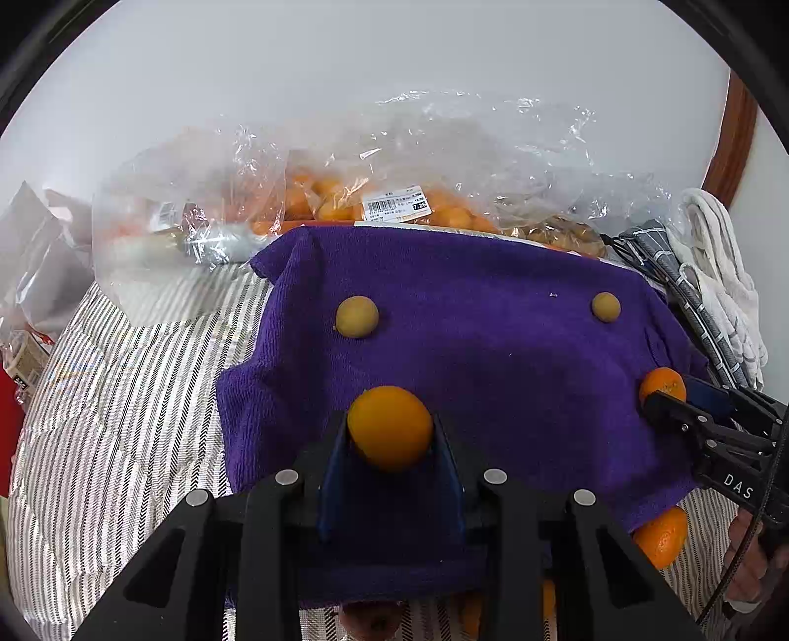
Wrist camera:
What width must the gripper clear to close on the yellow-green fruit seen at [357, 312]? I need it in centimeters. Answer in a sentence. The yellow-green fruit seen at [357, 312] measures 2.4cm across.
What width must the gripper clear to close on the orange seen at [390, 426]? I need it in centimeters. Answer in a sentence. The orange seen at [390, 426] measures 2.9cm across.
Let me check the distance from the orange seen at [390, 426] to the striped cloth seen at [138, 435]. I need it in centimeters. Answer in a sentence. The 3D distance between the orange seen at [390, 426] and the striped cloth seen at [138, 435] comes to 14.5cm.
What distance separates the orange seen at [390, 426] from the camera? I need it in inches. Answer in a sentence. Seen from the camera, the orange seen at [390, 426] lies at a depth of 4.2in.
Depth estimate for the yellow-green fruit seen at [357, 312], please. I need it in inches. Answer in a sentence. From where the picture was taken, the yellow-green fruit seen at [357, 312] is about 6.5in away.
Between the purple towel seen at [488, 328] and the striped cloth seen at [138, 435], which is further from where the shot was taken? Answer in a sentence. Of the two, the striped cloth seen at [138, 435] and the purple towel seen at [488, 328], the farther is the purple towel.
